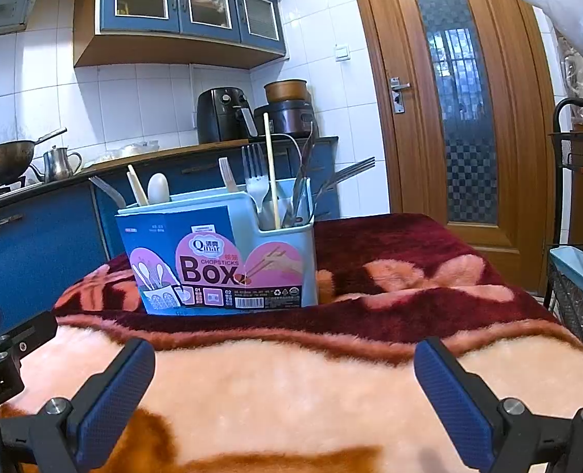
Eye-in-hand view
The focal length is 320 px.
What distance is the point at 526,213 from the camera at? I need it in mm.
About 1137 millimetres from the camera.
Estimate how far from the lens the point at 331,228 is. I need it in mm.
Looks like 537 millimetres.
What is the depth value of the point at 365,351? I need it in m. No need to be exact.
0.20 metres from the camera.
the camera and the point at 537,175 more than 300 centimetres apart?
No.
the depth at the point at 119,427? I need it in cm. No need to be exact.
Close to 7 centimetres.
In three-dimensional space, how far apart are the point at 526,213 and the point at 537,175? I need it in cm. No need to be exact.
It comes to 18 centimetres.
